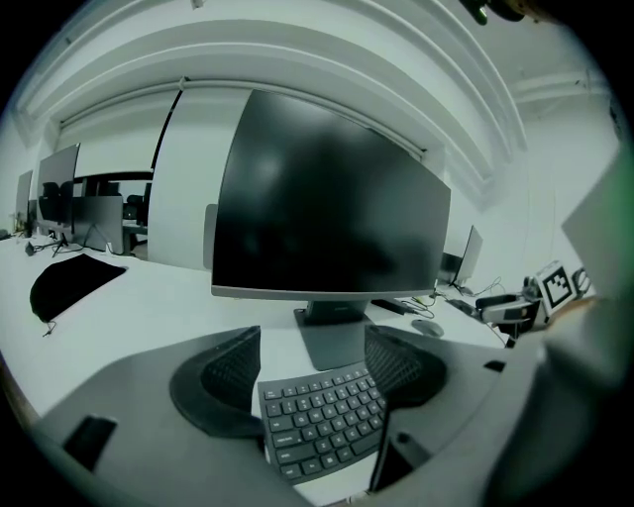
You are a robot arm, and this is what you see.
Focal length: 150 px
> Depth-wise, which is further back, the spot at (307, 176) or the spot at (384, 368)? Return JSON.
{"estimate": "spot at (307, 176)"}
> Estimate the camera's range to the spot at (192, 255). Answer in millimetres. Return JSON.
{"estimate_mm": 688}
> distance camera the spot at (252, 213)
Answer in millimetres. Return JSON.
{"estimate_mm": 192}
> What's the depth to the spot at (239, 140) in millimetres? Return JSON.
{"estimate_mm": 166}
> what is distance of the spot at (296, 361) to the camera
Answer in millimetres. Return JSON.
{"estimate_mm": 232}
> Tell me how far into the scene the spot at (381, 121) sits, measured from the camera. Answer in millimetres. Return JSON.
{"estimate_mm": 777}
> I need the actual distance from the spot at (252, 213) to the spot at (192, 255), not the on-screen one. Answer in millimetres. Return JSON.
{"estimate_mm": 773}
